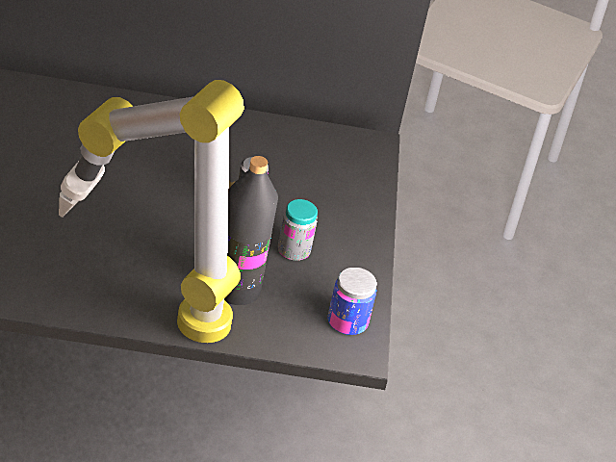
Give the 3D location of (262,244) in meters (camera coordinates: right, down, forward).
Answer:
(-0.081, 0.025, 3.171)

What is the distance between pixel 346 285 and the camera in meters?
3.185

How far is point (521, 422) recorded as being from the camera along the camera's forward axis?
4268mm

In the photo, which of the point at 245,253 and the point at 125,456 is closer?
the point at 245,253

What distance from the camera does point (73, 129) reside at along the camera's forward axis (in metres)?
3.551

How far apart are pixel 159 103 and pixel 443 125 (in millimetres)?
2188

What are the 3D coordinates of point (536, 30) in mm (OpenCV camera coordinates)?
(599, -526, 4669)

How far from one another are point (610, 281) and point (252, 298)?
1681mm

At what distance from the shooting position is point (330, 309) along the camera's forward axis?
10.625 feet

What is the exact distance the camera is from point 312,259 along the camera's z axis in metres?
3.380

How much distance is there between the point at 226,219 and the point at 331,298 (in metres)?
0.304

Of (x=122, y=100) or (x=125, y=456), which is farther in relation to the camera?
(x=125, y=456)

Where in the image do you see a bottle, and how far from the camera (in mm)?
[250, 229], 3132 mm

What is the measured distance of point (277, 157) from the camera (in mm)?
3583

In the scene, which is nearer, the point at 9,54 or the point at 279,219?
the point at 279,219

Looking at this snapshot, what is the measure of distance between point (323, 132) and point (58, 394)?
3.128 ft

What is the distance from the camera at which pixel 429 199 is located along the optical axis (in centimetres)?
481.6

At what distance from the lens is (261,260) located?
3.201 metres
